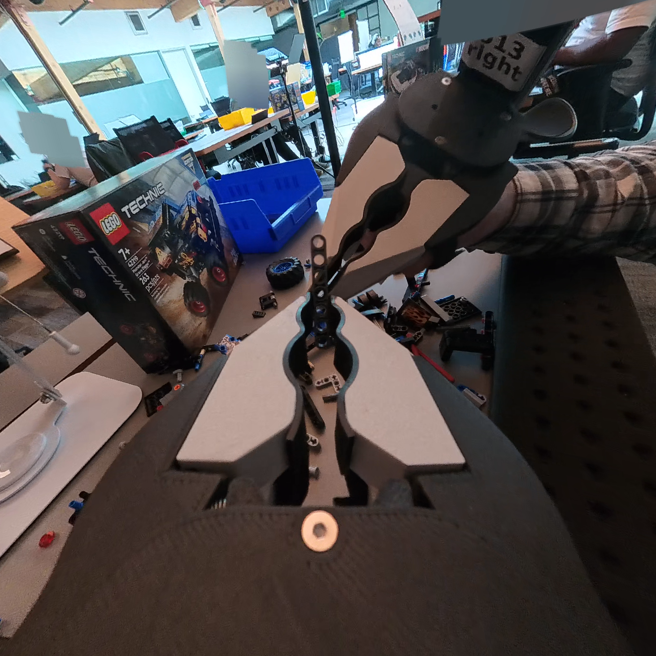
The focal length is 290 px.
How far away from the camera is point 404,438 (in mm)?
69

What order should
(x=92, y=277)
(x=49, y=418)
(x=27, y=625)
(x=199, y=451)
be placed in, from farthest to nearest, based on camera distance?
(x=49, y=418) → (x=92, y=277) → (x=199, y=451) → (x=27, y=625)

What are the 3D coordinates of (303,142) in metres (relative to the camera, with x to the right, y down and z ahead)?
(-0.264, -1.909, 2.991)

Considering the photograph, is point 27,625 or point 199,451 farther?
point 199,451

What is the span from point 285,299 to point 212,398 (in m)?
0.34

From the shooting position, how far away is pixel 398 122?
17.1 cm

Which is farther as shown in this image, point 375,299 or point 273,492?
point 375,299

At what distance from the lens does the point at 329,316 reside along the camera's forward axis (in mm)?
131

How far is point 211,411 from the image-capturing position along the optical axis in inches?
2.94

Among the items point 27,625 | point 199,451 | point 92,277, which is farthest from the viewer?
point 92,277

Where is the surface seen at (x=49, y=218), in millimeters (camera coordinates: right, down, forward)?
(-232, -91, 237)

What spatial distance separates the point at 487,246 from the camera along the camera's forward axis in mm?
270

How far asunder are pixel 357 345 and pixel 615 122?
6.934ft

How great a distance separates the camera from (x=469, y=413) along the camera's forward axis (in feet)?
0.25

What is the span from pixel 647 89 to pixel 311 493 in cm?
213.5

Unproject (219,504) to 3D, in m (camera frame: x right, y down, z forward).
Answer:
(-0.022, 0.036, 0.059)

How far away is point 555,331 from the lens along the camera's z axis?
240 mm

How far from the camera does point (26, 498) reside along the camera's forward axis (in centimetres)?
26.1

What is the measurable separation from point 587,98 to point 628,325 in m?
1.78

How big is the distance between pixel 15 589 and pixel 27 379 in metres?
0.32

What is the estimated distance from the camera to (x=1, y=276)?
24.0cm

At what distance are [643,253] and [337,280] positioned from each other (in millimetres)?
313

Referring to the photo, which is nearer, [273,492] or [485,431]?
[485,431]
